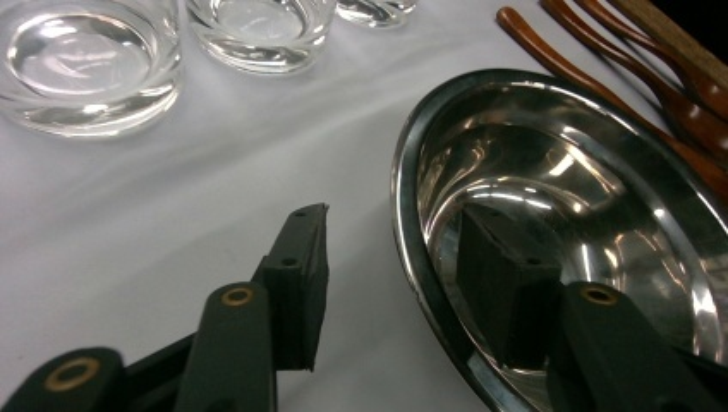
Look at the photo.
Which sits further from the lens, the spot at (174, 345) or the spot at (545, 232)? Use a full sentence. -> As for the spot at (545, 232) and the spot at (174, 345), the farther away is the spot at (545, 232).
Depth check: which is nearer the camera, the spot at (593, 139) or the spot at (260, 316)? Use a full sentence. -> Out of the spot at (593, 139) and the spot at (260, 316), closest to the camera is the spot at (260, 316).
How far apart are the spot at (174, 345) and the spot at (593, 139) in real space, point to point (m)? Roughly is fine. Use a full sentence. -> As the crow flies, the spot at (174, 345) to the spot at (593, 139) is 0.17 metres.
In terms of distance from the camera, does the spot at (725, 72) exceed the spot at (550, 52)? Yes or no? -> Yes.
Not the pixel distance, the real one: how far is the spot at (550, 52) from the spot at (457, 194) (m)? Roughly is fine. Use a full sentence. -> The distance separating the spot at (550, 52) and the spot at (457, 194) is roughly 0.15 metres.
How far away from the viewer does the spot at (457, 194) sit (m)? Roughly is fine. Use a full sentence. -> The depth of the spot at (457, 194) is 0.16 metres.
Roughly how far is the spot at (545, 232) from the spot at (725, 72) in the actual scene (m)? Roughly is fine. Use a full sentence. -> The estimated distance from the spot at (725, 72) to the spot at (545, 232) is 0.28 metres.
